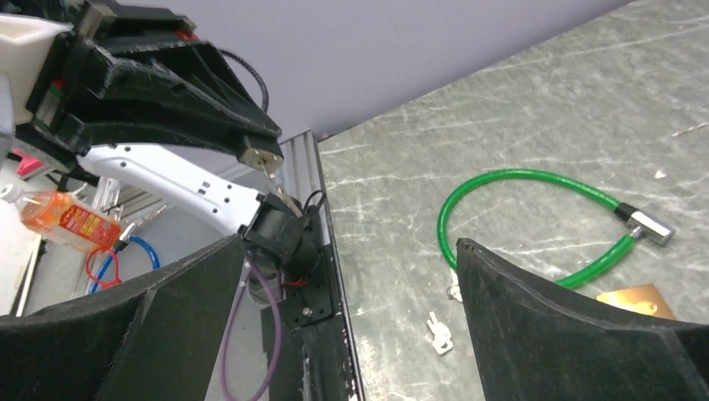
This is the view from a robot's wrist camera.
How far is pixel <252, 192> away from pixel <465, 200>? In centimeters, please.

29.7 centimeters

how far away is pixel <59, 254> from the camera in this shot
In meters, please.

0.868 meters

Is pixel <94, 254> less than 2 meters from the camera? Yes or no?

Yes

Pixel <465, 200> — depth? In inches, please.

20.8 inches

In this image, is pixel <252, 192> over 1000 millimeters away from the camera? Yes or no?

No

